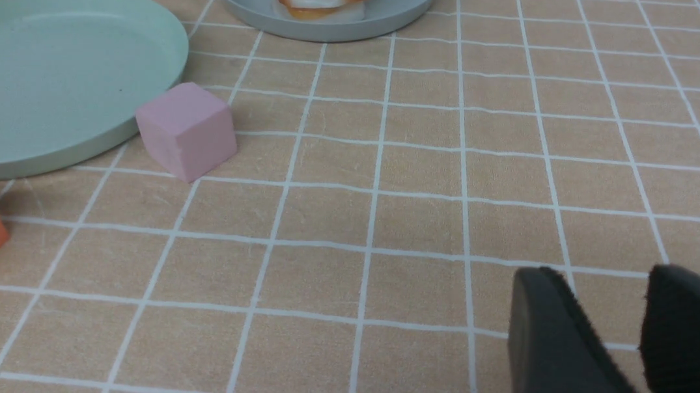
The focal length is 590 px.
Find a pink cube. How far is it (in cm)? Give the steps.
Position in the image: (185, 132)
Opposite edges: (165, 92), (213, 168)
Apparent size = sqrt((213 - 165)**2 + (168 - 92)**2) = 90 px
Actual size ~ 4.8 cm
Depth = focal length * actual size / apparent size = 590 * 4.8 / 90 = 31.5 cm
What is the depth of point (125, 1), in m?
0.43
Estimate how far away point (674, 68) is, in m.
0.41
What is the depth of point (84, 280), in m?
0.28
